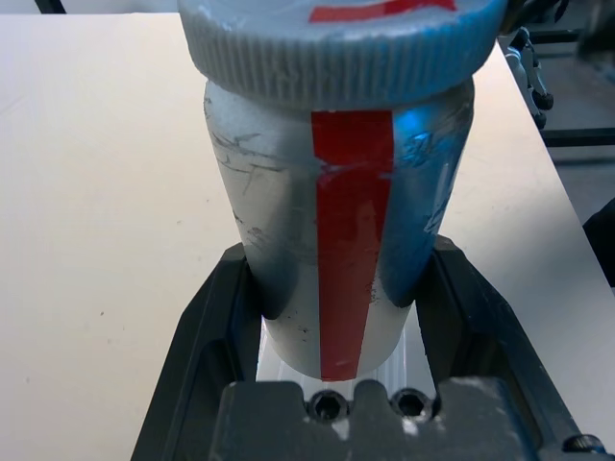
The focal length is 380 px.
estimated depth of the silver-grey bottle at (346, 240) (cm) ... 8.7
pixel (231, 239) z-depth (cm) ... 27.8
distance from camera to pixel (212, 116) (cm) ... 7.8
